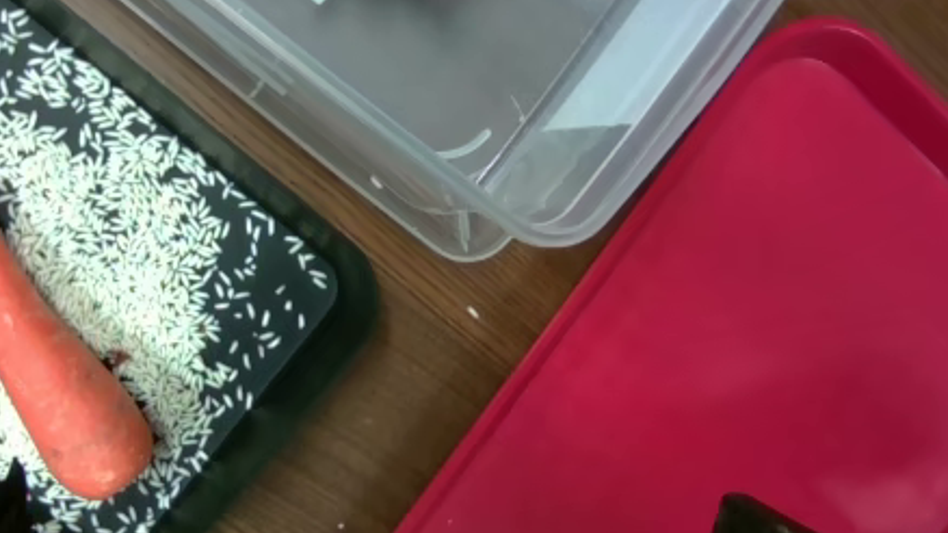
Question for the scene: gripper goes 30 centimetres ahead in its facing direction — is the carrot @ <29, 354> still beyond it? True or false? false
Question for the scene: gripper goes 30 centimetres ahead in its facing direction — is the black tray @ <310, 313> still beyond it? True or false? false
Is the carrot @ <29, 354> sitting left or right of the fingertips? left
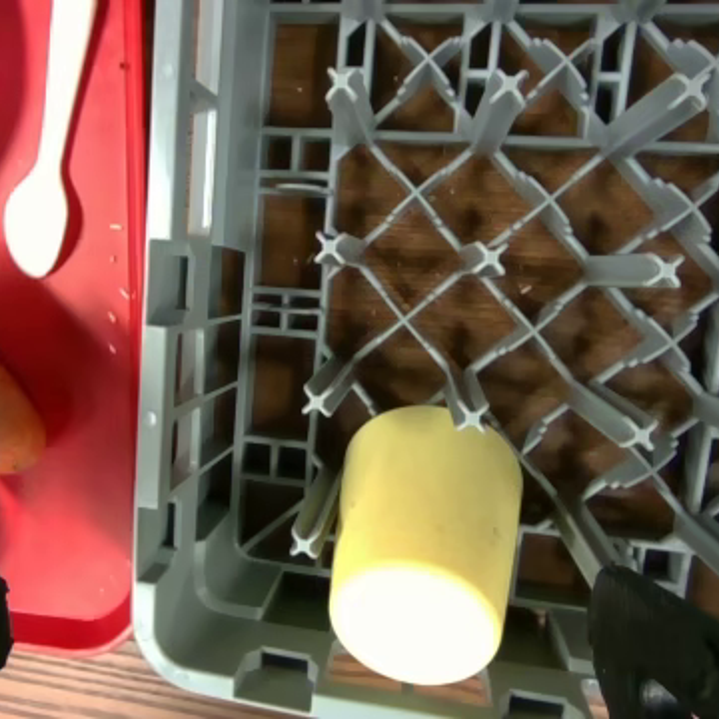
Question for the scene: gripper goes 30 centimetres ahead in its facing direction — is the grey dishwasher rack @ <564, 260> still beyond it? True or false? false
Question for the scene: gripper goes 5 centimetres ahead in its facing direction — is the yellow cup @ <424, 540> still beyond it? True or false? true
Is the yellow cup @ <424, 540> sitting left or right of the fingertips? right
